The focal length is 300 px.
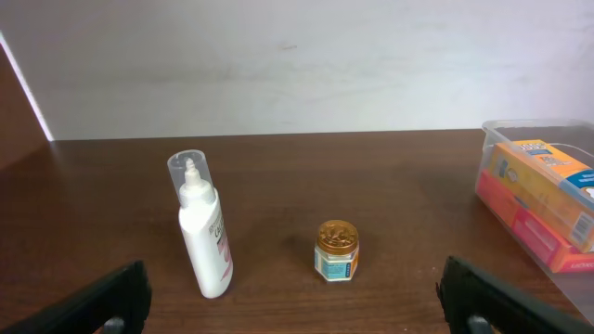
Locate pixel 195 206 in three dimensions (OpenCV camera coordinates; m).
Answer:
(-0.082, 0.031, 0.239)

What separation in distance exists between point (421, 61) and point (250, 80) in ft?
1.053

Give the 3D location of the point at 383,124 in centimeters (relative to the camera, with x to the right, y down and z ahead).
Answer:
(17.4, -8.8, 61.7)

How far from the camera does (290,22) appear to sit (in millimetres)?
521

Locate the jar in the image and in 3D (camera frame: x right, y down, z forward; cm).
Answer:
[336,250], at (3.5, 7.7, 27.8)

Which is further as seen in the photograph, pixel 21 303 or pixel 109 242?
pixel 109 242

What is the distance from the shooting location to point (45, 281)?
0.315m

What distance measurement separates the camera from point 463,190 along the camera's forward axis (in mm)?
430

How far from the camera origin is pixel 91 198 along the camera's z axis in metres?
0.450

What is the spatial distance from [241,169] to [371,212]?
228 mm

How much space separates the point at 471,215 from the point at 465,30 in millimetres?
342

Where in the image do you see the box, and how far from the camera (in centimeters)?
(548,200), 29.4 centimeters

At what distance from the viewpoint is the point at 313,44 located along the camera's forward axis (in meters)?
0.538

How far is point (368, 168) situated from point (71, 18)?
586mm

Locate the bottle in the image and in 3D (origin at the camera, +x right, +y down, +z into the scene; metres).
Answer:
[206,236], at (-0.075, 0.056, 0.246)

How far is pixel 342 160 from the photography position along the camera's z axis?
0.523 meters

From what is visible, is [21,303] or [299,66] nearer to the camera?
[21,303]

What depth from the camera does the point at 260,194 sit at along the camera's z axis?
0.441 m

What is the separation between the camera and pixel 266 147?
1.885 ft

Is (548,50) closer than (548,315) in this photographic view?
No

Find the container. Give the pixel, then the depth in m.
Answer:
[529,125], 0.379 m
